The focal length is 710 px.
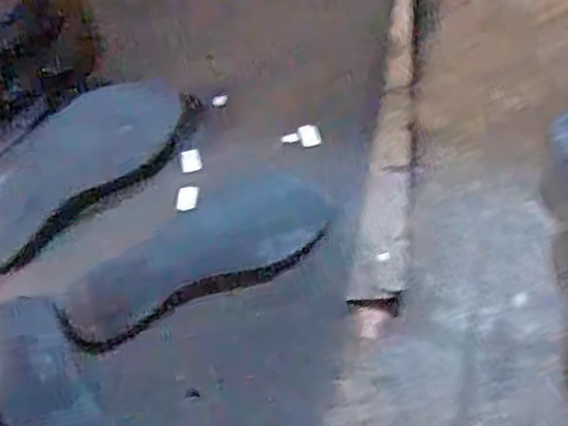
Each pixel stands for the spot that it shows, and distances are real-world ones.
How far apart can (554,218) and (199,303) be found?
1.073 ft

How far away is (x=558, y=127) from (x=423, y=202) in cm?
13.9

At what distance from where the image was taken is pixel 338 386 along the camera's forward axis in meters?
0.583

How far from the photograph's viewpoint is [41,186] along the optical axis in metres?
0.671

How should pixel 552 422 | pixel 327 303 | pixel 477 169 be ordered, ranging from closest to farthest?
pixel 552 422
pixel 327 303
pixel 477 169

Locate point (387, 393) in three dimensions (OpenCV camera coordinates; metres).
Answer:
(0.084, 0.147, 0.580)

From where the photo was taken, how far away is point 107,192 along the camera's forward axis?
0.671m

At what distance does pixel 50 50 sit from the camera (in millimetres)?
702

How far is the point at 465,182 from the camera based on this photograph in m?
0.674

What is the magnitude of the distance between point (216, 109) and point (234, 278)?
7.45 inches

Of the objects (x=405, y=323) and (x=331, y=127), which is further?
(x=331, y=127)

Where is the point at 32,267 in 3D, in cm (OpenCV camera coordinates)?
(-22.8, 4.9, 63.5)

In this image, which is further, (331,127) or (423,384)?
(331,127)

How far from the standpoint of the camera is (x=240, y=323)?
2.010ft

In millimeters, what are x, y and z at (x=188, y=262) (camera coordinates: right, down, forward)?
(-86, 44, 638)

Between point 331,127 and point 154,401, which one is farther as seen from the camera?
point 331,127

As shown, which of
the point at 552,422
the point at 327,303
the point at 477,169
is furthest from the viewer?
the point at 477,169

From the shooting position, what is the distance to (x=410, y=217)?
65.2 cm

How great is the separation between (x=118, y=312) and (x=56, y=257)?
0.280 ft

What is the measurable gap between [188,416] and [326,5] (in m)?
0.465

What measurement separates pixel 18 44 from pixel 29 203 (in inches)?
6.37

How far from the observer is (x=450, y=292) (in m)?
0.619

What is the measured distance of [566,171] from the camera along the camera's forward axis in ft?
2.101
